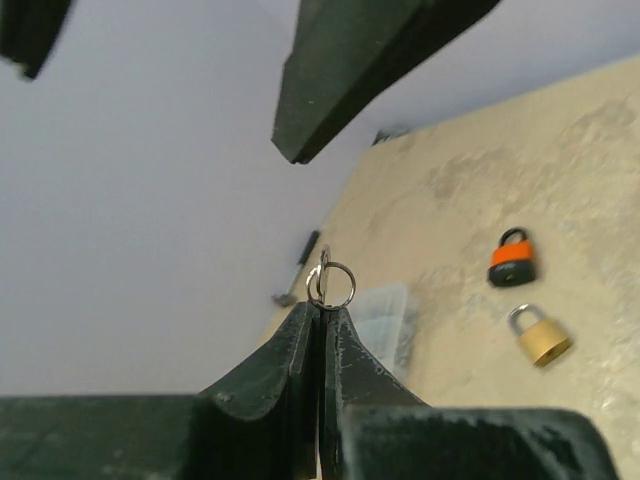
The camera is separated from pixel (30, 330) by 60.1 centimetres.
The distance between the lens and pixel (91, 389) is 62.7 centimetres.
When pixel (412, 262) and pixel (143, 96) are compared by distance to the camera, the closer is pixel (412, 262).
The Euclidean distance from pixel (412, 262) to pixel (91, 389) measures 48.9 centimetres.
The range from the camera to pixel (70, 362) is 62.4 centimetres.
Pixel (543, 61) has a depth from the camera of 60.8 centimetres.
